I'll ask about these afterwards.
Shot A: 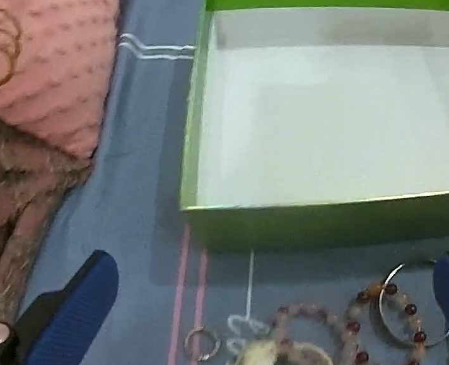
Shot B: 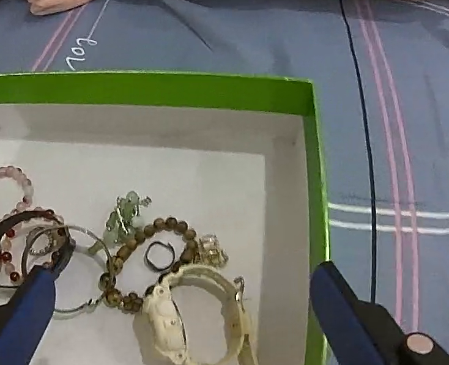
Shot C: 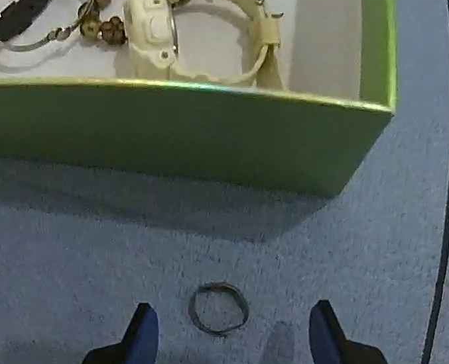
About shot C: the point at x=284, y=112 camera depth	95 millimeters
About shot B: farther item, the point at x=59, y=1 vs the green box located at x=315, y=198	the point at x=59, y=1
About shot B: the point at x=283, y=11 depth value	385 millimeters
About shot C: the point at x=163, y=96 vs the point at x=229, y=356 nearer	the point at x=163, y=96
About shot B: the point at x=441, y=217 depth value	271 millimeters
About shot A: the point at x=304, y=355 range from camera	188 millimeters
